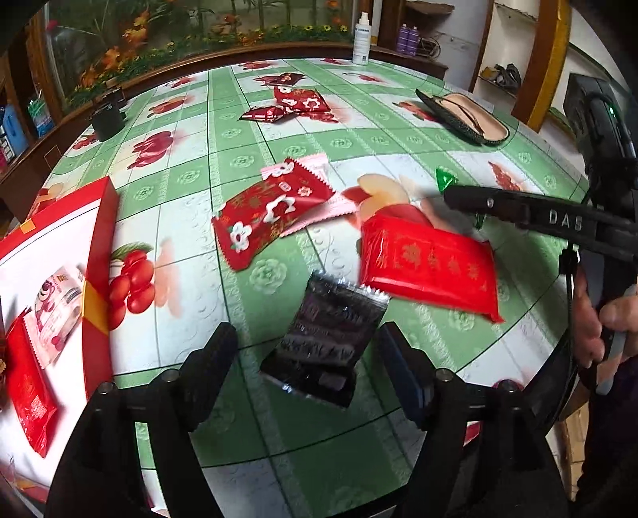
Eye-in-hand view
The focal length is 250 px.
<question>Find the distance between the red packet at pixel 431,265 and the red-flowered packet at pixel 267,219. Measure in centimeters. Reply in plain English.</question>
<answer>The estimated distance from the red-flowered packet at pixel 267,219 to the red packet at pixel 431,265 is 10.0 cm.</answer>
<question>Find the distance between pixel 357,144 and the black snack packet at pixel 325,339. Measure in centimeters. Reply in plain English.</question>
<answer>The estimated distance from the black snack packet at pixel 325,339 to pixel 357,144 is 20.6 cm.</answer>
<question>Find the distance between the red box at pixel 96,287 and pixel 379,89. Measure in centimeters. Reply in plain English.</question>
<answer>The estimated distance from pixel 379,89 to the red box at pixel 96,287 is 50.7 cm.</answer>
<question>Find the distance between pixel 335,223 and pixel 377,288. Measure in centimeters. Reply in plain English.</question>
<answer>The estimated distance from pixel 377,288 to pixel 335,223 is 6.0 cm.</answer>
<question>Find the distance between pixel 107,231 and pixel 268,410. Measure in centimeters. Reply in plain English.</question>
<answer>The estimated distance from pixel 268,410 to pixel 107,231 is 17.7 cm.</answer>
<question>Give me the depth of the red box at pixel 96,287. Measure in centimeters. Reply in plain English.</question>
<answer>Along the camera's viewing axis, the red box at pixel 96,287 is 11.4 cm out.</answer>
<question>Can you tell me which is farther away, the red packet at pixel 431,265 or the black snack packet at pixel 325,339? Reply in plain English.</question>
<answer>Between the red packet at pixel 431,265 and the black snack packet at pixel 325,339, the object deeper in the scene is the red packet.</answer>
